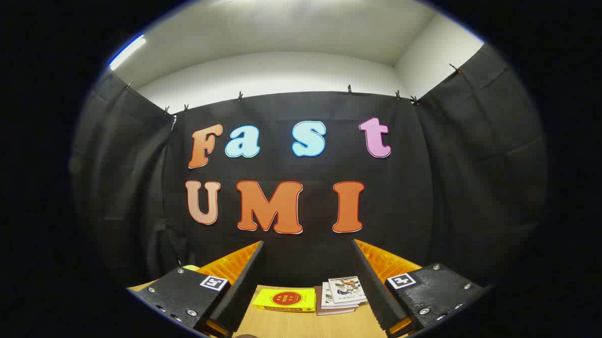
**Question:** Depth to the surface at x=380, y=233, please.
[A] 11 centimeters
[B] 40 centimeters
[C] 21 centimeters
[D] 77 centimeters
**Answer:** D

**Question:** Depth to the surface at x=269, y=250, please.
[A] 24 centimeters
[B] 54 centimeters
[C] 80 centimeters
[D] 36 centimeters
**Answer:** C

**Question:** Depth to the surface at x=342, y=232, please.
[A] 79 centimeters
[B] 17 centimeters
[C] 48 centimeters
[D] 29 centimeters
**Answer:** A

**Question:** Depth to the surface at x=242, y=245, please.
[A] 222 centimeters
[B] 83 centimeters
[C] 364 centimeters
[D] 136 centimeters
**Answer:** B

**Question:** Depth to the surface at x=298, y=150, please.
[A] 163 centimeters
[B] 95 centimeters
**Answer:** B

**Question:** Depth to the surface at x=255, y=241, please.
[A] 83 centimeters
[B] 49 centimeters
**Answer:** A

